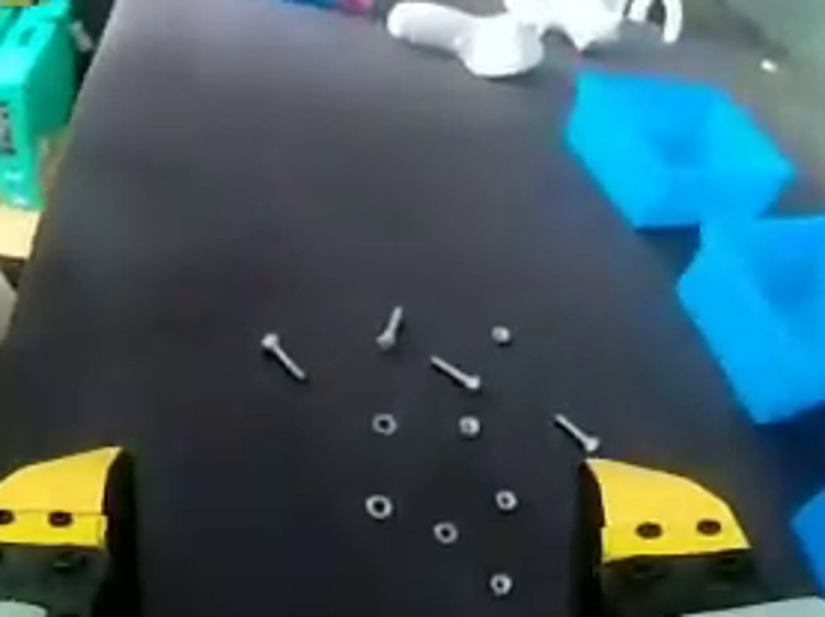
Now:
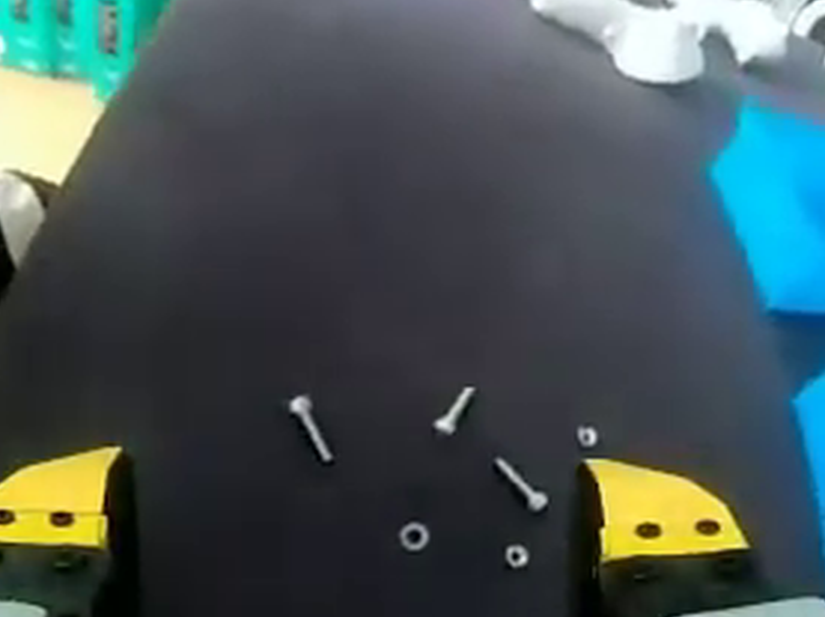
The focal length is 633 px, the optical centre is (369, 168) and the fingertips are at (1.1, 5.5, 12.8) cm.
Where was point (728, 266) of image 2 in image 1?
[598, 212]
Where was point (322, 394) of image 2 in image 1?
[286, 336]
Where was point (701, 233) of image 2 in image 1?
[569, 193]
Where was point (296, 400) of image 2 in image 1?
[266, 338]
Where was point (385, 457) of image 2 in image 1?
[348, 373]
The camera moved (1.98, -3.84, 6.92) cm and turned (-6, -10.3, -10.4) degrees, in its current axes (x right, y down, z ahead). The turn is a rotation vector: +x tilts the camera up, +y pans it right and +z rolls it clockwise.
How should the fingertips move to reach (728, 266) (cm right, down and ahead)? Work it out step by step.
Match in image 1: (598, 212)
Lens distortion: too large to triangulate
Depth ≈ 31.1 cm
Right of the camera ≈ 20.1 cm
Down from the camera ≈ 5.5 cm
From the fingertips = (right, down, depth) - fingertips = (20.1, 5.5, 31.1) - (1.1, 5.5, 12.8) = (19.0, 0.0, 18.3) cm
Would the fingertips close on that exact spot? no
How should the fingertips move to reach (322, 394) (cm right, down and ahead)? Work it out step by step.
Match in image 1: (286, 336)
Lens distortion: small
Without the rotation = (286, 336) rotated by (6, 10.3, 10.4) degrees = (378, 259)
Parallax in y = 259 - 394 = -135 px
Pixels from centre = 259 - 168 = 91 px
Depth = (focal length · move down - pixels from centre · move ahead) / parallax = (633 · (-3.84) - 91 · 6.92) / (-135) = (-2430.72 - 629.72) / (-135) = -3060.44 / (-135) = 22.7 cm
Right of the camera ≈ -1.8 cm
Down from the camera ≈ 8.5 cm
From the fingertips = (right, down, depth) - fingertips = (-1.8, 8.5, 22.7) - (1.1, 5.5, 12.8) = (-2.9, 3.0, 9.9) cm
Would the fingertips close on that exact spot? no
